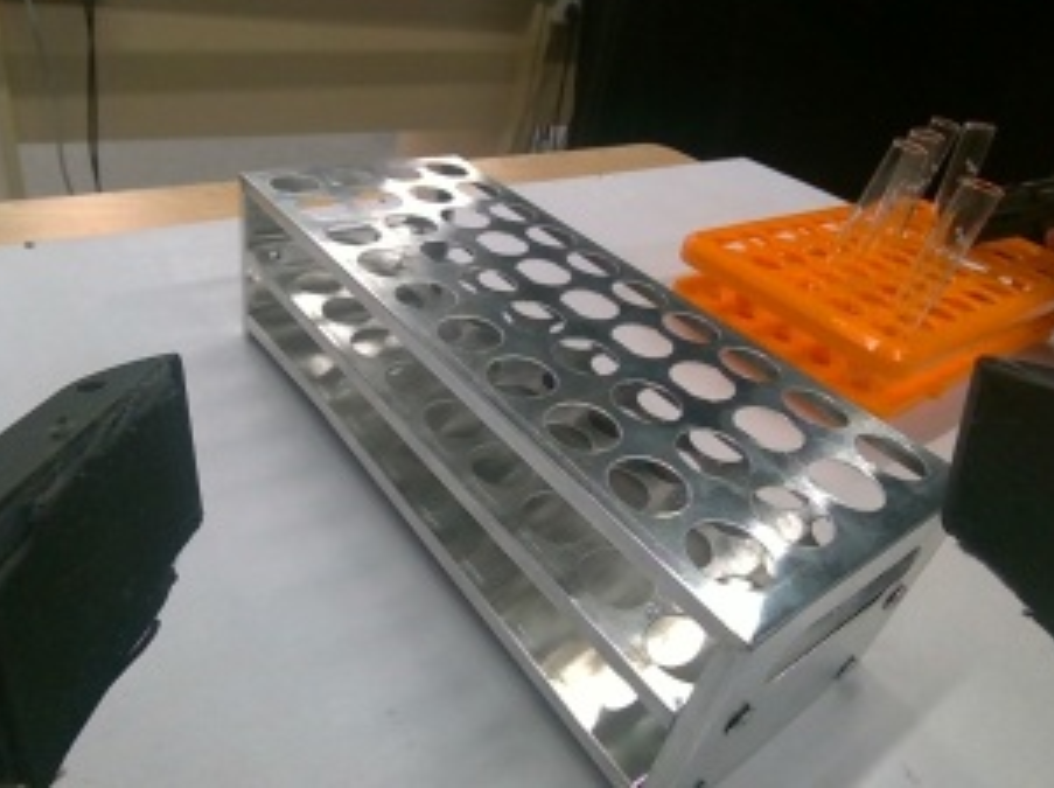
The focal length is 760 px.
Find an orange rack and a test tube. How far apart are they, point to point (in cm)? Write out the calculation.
Orange rack: pixel (803, 295), depth ≈ 34.4 cm
Test tube: pixel (968, 211), depth ≈ 29.4 cm
Difference across the image ≈ 5.2 cm
Depth difference = 34.4 - 29.4 = 5.0 cm
Straight-line distance = √(difference across the image² + depth difference²) = √(5.2² + 5.0²) = 7.2 cm
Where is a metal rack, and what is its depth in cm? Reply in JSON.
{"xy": [674, 516], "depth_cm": 16.4}
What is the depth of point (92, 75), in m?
1.37
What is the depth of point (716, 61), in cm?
144.7
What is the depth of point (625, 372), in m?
0.21
